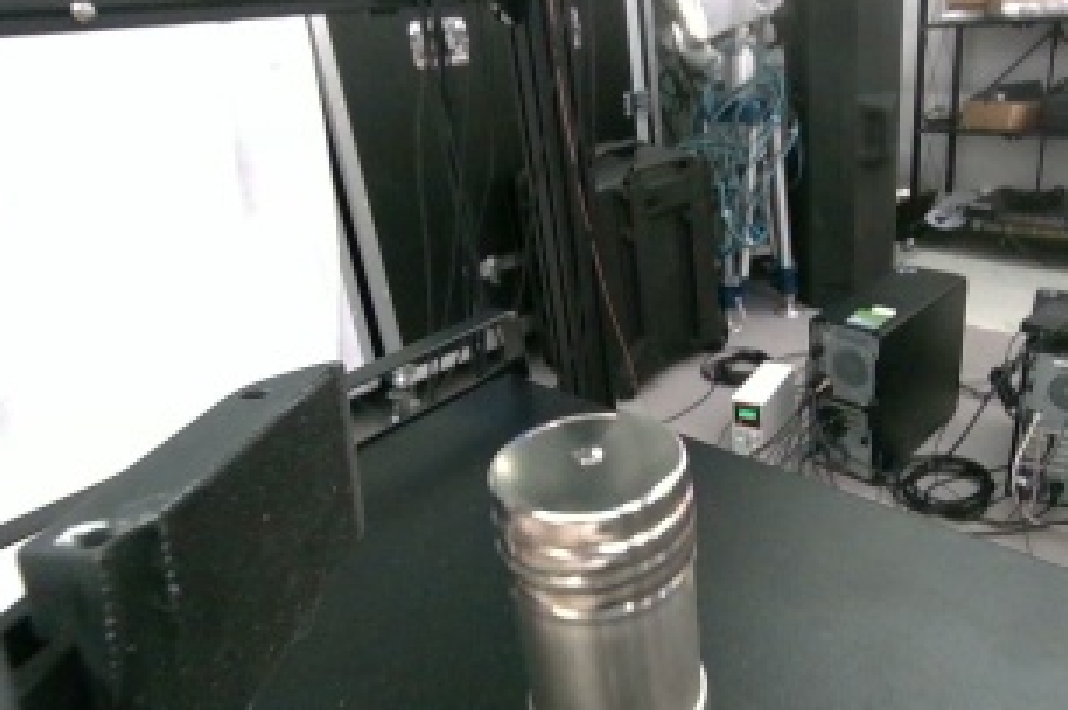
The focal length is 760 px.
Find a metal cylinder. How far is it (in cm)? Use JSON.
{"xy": [600, 599], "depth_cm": 14.3}
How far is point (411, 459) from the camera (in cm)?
30.7
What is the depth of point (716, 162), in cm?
216.0
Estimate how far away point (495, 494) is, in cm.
14.6
